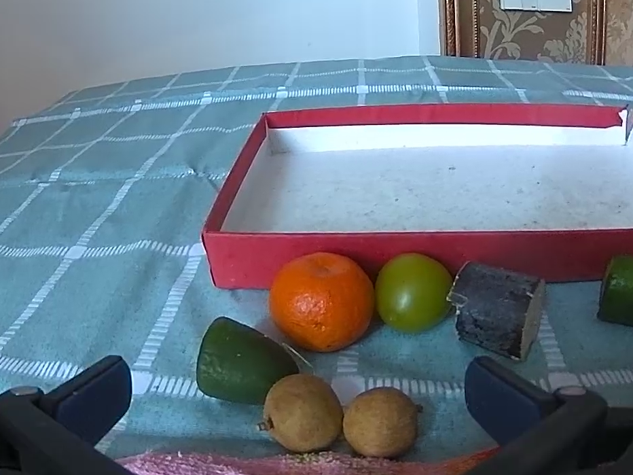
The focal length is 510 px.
If the photo were rotated a quarter turn counterclockwise, would the green tomato near column 412, row 283 end up nearer the top or bottom?
top

Taking x to grow rightward, would the offset dx = x_object - x_centre for the green tomato near column 412, row 283 be positive or negative?
positive

If the robot must leave behind whichever item appears nearer the top of the photo, which of the green tomato near column 412, row 283 or the green fruit near column 238, row 363 does it take?
the green fruit

